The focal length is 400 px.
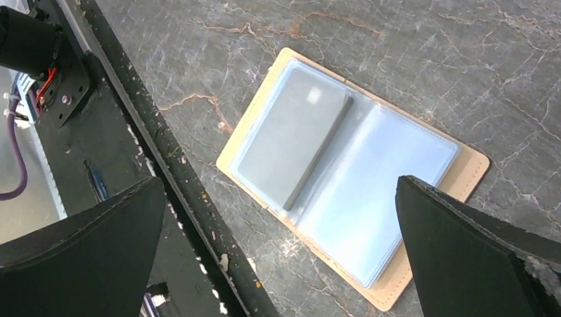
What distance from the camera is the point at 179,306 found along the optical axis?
1.023 feet

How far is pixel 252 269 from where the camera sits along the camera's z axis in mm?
285

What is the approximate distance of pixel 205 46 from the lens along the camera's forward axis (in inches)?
13.39

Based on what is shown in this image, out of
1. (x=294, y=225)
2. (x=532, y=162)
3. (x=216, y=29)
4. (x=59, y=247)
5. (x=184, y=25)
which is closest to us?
(x=59, y=247)

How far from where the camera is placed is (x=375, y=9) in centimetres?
26.1

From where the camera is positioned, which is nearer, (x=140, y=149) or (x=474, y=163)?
(x=474, y=163)

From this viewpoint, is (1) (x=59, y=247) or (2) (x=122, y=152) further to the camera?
(2) (x=122, y=152)

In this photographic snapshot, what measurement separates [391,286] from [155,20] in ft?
1.031

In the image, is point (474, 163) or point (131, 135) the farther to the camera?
point (131, 135)

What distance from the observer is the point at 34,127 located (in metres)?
0.462

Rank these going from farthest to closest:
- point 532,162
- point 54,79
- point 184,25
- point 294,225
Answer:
point 54,79 > point 184,25 > point 294,225 > point 532,162

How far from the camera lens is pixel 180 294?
314 mm

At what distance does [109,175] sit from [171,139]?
79 millimetres

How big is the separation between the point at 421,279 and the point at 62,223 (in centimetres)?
10.2

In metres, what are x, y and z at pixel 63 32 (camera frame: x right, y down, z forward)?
(-0.246, -0.143, 0.445)

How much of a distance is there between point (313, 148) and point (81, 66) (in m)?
0.293

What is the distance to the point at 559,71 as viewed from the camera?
0.662 feet

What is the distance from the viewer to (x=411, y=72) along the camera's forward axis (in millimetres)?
242

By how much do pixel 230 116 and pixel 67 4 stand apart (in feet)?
0.993

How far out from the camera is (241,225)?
0.293 meters

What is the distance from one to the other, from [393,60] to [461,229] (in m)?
0.175

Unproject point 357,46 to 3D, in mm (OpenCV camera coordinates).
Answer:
(52, -75, 264)

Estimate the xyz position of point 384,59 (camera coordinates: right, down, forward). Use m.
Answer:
(0.067, -0.064, 0.253)
